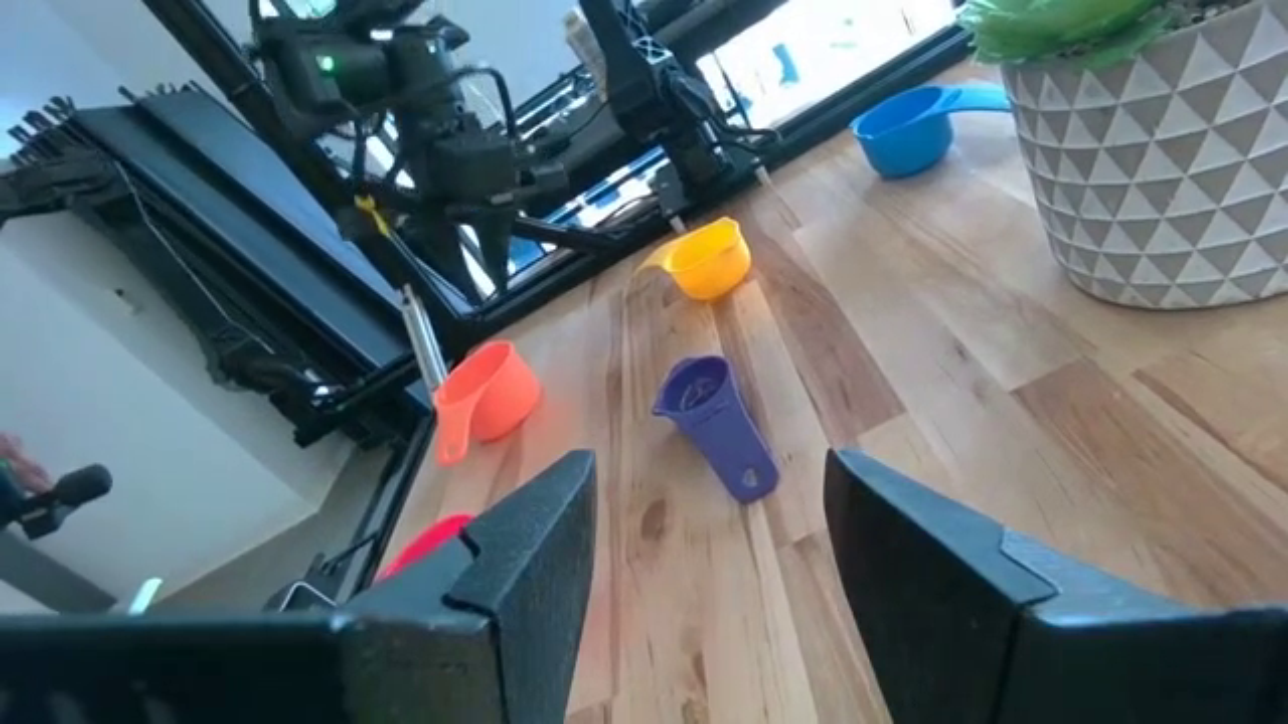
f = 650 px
Prompt: how far away is the purple cup located at column 699, row 401 from the camera in this shot
In mm, please.
Response: 437 millimeters

Prompt: What would you say the width of the orange cup located at column 490, row 393 is, in mm?
Response: 96 millimeters

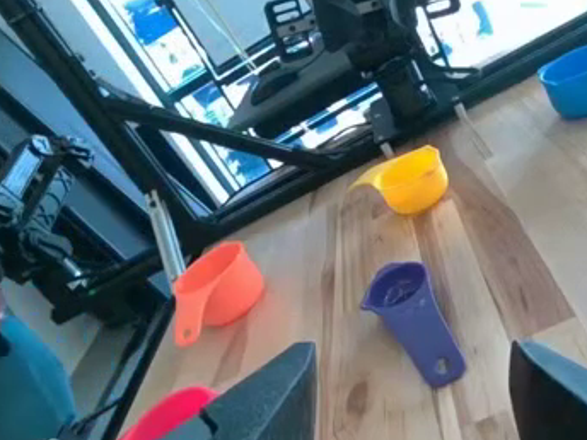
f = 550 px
Prompt: how far away is the yellow cup located at column 408, row 179 from the camera in this shot
In mm, please.
Response: 587 millimeters

